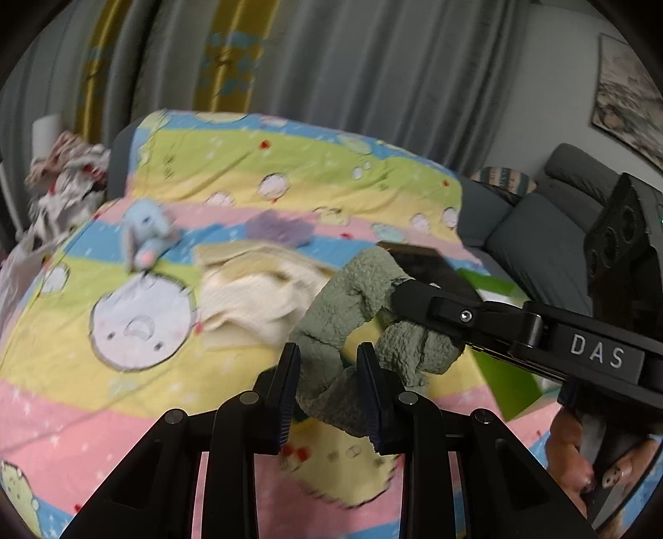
| the grey sofa at (538, 231) depth from viewpoint (centimetres) | 68.2 |
| the sage-green fleecy cloth at (352, 299) depth from viewpoint (centimetres) | 13.1 |
| the blue plush elephant at (147, 231) depth from viewpoint (centimetres) | 28.2 |
| the cream towel at (252, 299) depth from viewpoint (centimetres) | 22.1 |
| the small purple cloth at (275, 228) depth from viewpoint (centimetres) | 41.6 |
| the striped cartoon sheet at (124, 393) depth from viewpoint (centimetres) | 17.6 |
